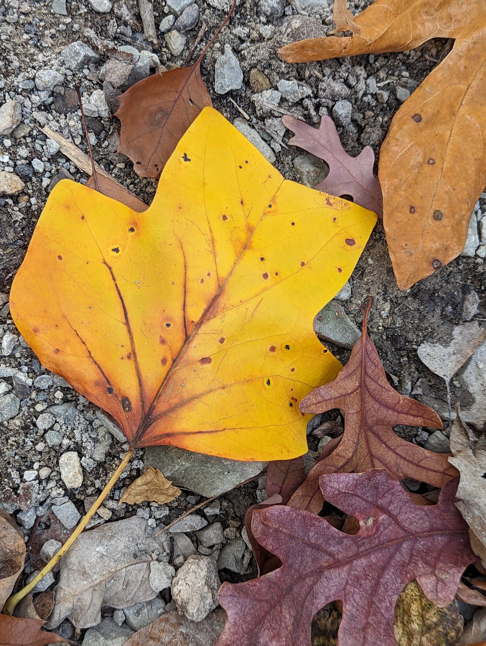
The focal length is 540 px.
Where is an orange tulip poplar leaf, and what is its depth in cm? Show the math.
Pixel: (193, 296)
Edges: (21, 330), (354, 265)
Apparent size = √((354 − 21)² + (330 − 265)²) = 339 px
Actual size ≈ 12.8 cm
Depth = focal length × actual size / apparent size = 540 × 12.8 / 339 = 20.4 cm
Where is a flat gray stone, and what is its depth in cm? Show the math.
Pixel: (201, 469)
Edges: (144, 459), (263, 469)
Apparent size = √((263 − 144)² + (469 − 459)²) = 119 px
Actual size ≈ 5.0 cm
Depth = focal length × actual size / apparent size = 540 × 5.0 / 119 = 22.7 cm
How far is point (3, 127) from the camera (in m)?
0.214
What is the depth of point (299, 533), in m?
0.192
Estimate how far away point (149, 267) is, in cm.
20.2
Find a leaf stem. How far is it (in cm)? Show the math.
Pixel: (71, 539)
Edges: (8, 614), (133, 450)
Apparent size = √((133 − 8)² + (614 − 450)²) = 206 px
Actual size ≈ 7.9 cm
Depth = focal length × actual size / apparent size = 540 × 7.9 / 206 = 20.7 cm
